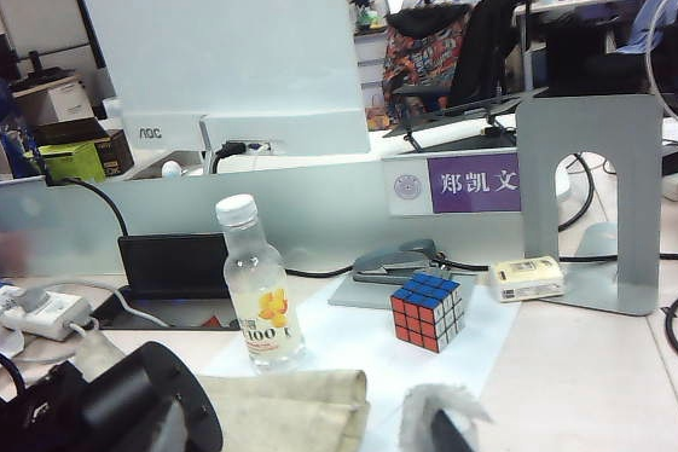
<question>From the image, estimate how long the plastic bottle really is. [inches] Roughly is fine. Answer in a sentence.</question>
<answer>I'd put the plastic bottle at 8in.</answer>
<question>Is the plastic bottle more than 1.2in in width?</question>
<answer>Yep</answer>
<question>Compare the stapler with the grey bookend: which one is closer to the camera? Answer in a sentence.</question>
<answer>I'd say the stapler.</answer>
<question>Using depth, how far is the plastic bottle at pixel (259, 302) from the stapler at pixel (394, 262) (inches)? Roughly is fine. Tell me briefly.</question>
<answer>Close to 9in.</answer>
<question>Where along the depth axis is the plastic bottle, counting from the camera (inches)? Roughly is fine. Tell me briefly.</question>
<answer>23in from the camera.</answer>
